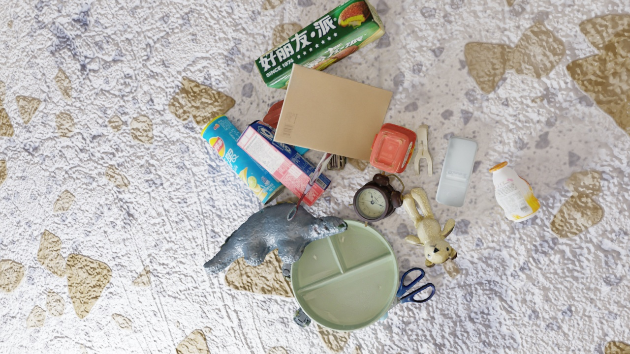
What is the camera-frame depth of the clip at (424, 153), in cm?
87.8
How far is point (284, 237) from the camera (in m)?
0.911
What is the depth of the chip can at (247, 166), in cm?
98.8
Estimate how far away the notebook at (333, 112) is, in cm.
87.7
